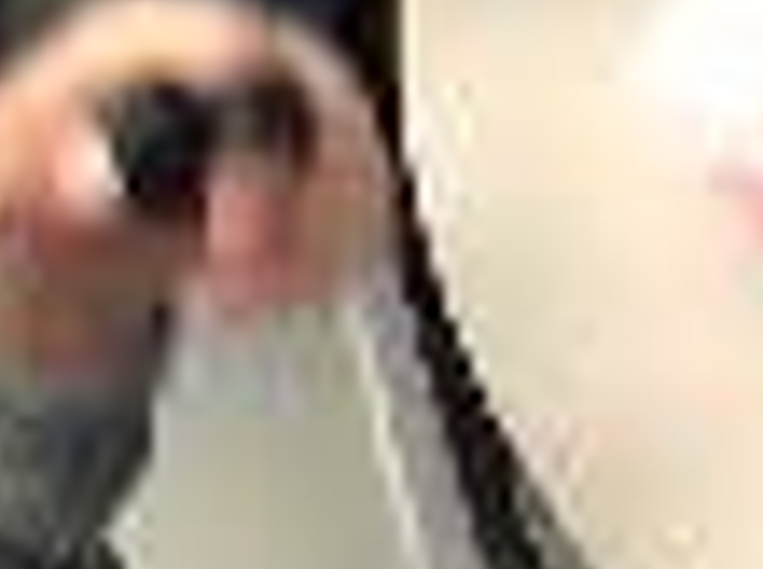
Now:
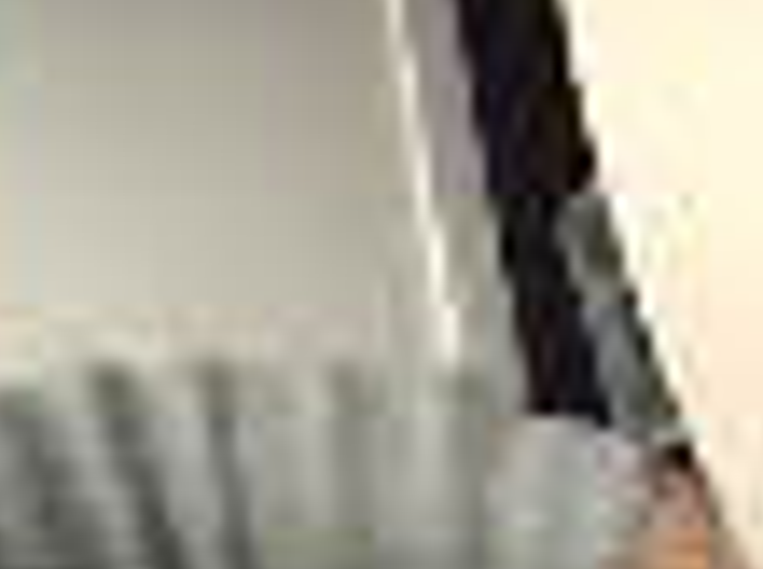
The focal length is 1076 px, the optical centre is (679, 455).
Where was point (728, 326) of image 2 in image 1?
[571, 351]
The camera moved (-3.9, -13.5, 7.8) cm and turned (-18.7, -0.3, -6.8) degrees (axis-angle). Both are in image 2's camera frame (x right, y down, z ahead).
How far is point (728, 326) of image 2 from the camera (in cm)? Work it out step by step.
In image 1: (571, 351)
Lens distortion: small
Without the rotation = (571, 351) rotated by (18.7, 0.3, 6.8) degrees = (603, -42)
Disparity in y = -42 - 326 = -368 px
Pixels from centre = -42 - 455 = -497 px
Depth = (focal length × move down - pixels from centre × move ahead) / disparity = (1076 × (-13.5) - (-497) × 7.8) / (-368) = (-14526 - (-3876.6)) / (-368) = -10649.4 / (-368) = 28.9 cm
